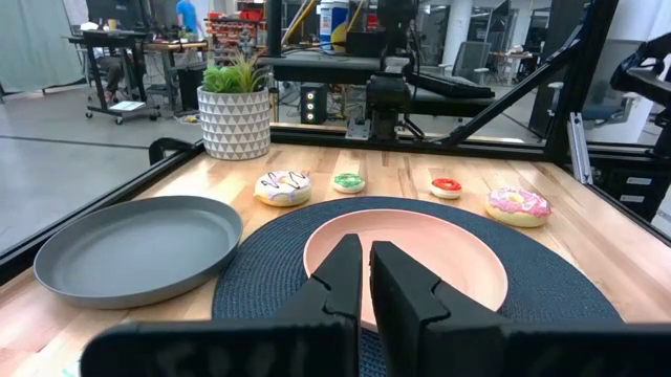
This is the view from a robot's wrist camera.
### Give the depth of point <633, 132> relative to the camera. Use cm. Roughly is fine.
339 cm

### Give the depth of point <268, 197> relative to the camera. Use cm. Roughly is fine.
50 cm

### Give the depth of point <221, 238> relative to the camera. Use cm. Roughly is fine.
42 cm

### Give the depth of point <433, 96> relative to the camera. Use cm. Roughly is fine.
115 cm

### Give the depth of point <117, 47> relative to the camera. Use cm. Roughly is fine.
367 cm

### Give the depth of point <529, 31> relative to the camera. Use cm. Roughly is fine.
442 cm

